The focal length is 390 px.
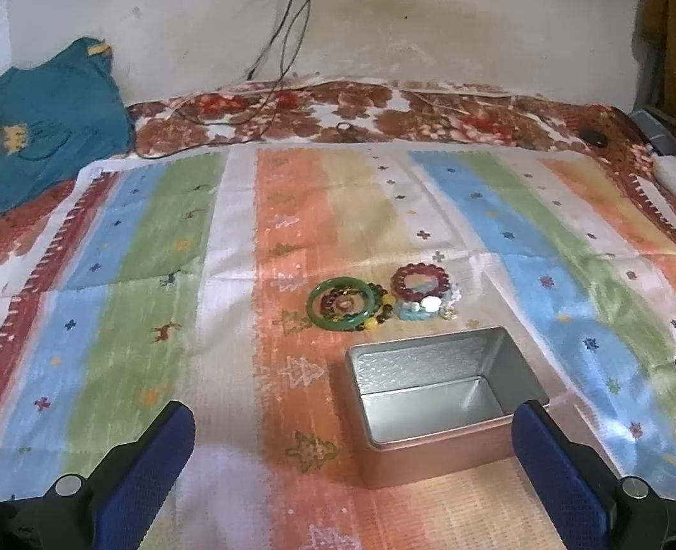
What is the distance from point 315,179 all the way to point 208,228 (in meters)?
0.217

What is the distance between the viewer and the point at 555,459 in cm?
7.6

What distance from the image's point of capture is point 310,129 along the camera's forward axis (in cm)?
85.4

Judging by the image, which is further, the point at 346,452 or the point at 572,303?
the point at 572,303

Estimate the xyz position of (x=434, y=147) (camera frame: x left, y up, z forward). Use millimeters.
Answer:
(-214, 288, 827)

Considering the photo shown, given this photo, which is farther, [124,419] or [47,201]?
[47,201]

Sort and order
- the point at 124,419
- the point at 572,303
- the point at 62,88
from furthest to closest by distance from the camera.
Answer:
the point at 62,88, the point at 572,303, the point at 124,419

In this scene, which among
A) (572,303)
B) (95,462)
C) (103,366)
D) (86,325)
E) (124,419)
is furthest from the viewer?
(572,303)

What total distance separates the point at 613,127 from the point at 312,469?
125.2 cm

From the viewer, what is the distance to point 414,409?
316 mm

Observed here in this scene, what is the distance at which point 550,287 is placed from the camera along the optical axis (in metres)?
0.454

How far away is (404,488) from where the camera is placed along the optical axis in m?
0.259

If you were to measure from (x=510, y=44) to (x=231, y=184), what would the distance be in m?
0.940

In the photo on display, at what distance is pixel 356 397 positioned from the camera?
10.19 inches

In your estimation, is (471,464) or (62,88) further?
(62,88)

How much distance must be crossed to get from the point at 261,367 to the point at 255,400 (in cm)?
3.8

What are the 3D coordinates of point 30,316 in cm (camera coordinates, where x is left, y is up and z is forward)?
(39.4, -4.6, 38.1)

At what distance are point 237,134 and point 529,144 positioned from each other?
2.368ft

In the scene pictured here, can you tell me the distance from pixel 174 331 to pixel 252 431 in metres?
0.149

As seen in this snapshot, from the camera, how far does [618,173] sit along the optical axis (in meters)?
0.771

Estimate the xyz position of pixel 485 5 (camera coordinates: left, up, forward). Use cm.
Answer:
(-41.5, 78.9, 87.3)

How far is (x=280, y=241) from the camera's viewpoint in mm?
512

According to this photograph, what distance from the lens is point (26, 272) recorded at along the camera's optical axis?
45.1 centimetres
